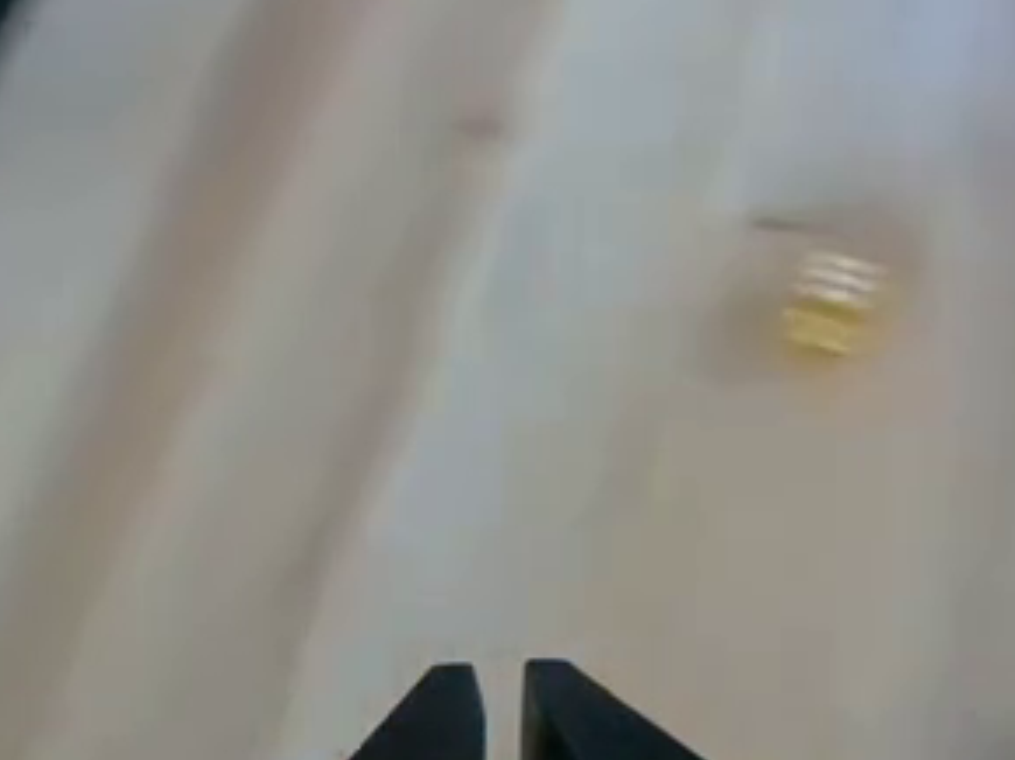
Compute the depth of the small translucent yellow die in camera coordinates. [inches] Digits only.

8.5

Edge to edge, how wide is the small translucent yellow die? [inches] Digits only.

0.7

